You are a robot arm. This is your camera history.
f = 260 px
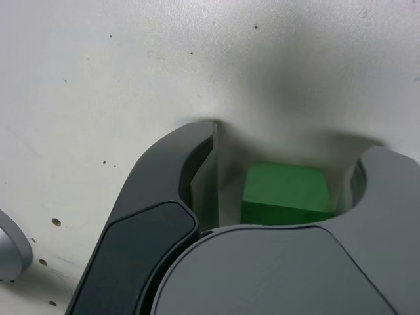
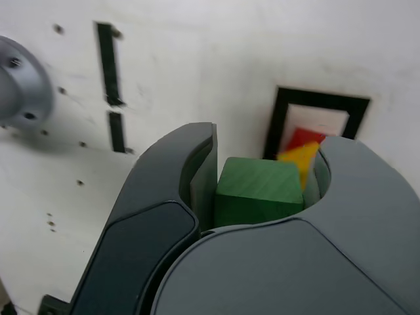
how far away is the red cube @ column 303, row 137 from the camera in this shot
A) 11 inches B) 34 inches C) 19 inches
A) 11 inches
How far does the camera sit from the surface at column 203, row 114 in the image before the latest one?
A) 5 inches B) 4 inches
A) 5 inches
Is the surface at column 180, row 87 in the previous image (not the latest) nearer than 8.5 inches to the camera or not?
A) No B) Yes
B) Yes
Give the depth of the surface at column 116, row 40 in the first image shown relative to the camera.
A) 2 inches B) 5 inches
B) 5 inches
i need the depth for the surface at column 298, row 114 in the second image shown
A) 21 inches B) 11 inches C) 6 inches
B) 11 inches
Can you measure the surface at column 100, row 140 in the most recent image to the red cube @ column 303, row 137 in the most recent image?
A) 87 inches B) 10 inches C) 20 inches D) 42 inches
B) 10 inches
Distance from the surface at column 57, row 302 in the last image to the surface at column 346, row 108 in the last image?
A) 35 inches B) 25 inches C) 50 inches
B) 25 inches
